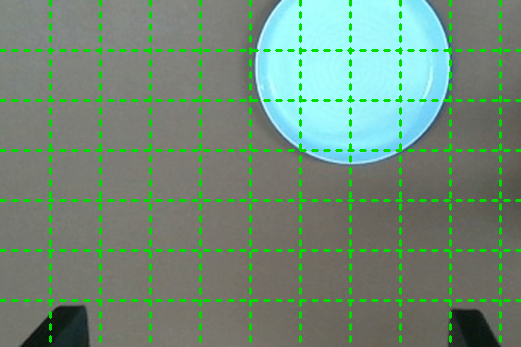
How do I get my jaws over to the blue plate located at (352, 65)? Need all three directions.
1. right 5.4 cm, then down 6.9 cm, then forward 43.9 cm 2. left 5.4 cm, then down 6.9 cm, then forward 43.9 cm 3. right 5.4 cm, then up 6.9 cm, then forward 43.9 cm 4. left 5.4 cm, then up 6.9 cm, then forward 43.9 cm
3. right 5.4 cm, then up 6.9 cm, then forward 43.9 cm
